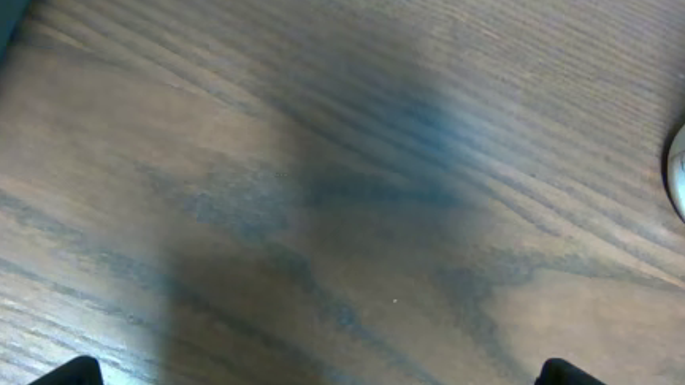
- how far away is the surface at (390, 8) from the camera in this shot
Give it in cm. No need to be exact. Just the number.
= 22
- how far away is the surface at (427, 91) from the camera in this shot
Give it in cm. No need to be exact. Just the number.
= 22
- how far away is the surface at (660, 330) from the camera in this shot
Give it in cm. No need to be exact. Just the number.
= 22
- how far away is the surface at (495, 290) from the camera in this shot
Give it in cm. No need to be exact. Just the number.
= 21
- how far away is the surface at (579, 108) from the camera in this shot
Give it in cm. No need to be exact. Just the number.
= 23
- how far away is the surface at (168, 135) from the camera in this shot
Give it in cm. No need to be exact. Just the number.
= 19
